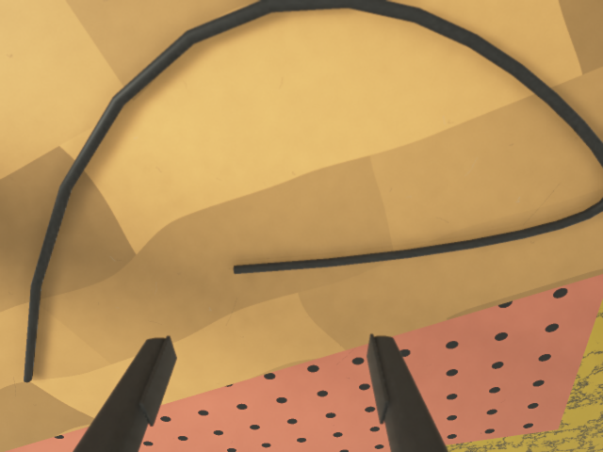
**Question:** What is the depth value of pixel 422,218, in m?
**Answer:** 0.155 metres.

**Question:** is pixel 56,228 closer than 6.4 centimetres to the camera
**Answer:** No.

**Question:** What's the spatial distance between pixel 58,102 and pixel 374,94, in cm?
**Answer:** 11.8 centimetres.

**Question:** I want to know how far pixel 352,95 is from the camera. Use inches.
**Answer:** 4.9 inches.

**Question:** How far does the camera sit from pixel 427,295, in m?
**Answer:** 0.182 metres.

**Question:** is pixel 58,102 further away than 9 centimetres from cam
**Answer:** Yes.

